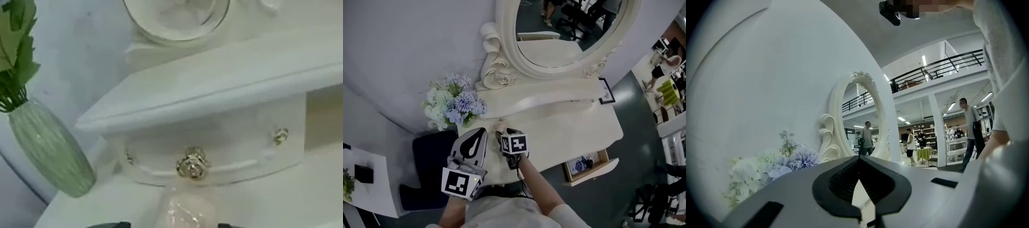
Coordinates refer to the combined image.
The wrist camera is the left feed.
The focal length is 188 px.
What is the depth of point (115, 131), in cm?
13.1
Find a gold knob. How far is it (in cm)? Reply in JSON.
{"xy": [192, 163], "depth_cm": 13.2}
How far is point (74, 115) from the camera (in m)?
0.365
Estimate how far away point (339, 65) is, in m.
0.087
